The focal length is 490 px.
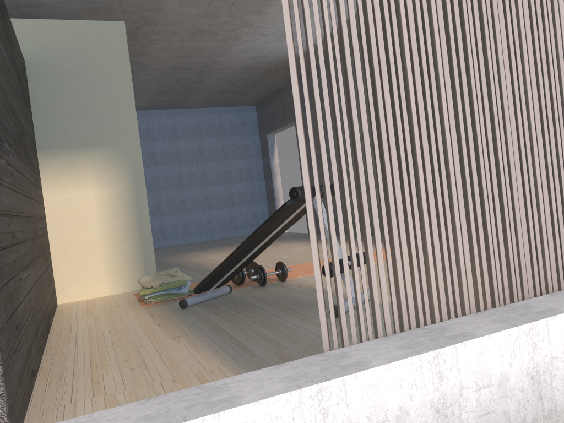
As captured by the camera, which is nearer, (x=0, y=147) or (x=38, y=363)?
(x=0, y=147)

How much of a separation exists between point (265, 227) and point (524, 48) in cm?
178

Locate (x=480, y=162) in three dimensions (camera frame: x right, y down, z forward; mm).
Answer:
(641, -160, 1582)

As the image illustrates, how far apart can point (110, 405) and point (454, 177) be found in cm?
148

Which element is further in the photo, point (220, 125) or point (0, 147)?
point (220, 125)

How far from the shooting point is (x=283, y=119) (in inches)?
369

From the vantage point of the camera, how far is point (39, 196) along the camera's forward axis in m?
3.86

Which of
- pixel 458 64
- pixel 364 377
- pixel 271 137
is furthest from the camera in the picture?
pixel 271 137

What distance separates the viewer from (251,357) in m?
2.19

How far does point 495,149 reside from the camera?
1.63 metres

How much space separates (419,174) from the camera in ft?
4.88

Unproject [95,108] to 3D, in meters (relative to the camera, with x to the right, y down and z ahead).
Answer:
(-1.70, -0.94, 4.46)

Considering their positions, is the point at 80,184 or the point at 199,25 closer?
the point at 80,184

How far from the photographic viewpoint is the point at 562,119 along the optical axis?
1.73 m

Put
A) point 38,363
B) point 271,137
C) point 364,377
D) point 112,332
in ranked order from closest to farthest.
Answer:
point 364,377 < point 38,363 < point 112,332 < point 271,137

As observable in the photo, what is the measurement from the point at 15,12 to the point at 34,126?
1296 millimetres

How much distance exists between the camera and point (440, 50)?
5.00 feet

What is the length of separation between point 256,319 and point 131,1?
351 cm

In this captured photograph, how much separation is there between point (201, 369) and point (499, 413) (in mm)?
1225

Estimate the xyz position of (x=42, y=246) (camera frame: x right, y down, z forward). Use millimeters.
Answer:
(-1723, 251, 3508)

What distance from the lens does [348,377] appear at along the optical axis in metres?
1.14

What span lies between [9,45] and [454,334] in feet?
10.1

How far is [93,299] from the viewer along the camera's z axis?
433 cm
